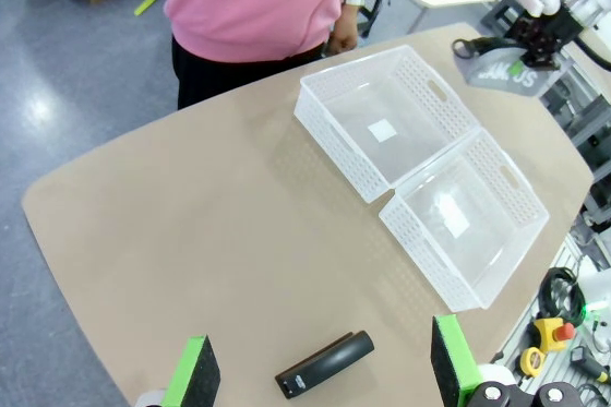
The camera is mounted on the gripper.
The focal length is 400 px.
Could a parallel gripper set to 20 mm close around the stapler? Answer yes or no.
no

